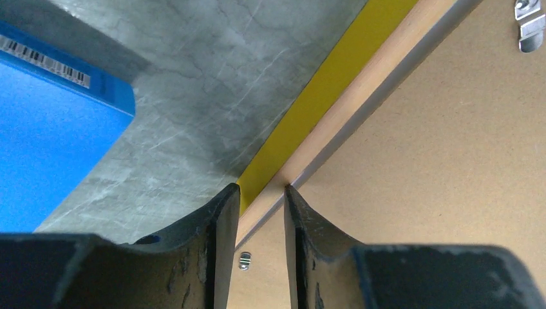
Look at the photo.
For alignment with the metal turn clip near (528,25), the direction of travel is right.
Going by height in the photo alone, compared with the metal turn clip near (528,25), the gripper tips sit lower.
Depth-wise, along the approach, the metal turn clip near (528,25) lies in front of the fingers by 0.04 meters.
